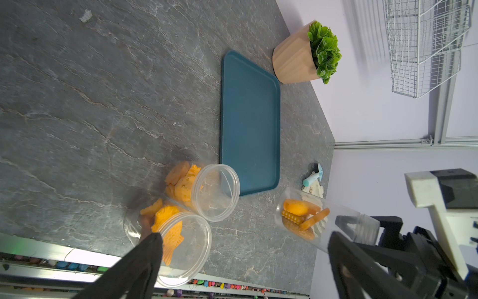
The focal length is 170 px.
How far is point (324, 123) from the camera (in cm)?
80.0
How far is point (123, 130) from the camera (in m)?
0.231
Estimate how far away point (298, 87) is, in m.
0.617
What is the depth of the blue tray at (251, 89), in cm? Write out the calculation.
Real size ≈ 30.5 cm
Edges: (249, 193), (250, 61)
Size in the image = √((250 - 249)² + (193 - 61)²) = 132 px
Distance = focal length · real size / size in the image = 170 · 30.5 / 132 = 39.3 cm
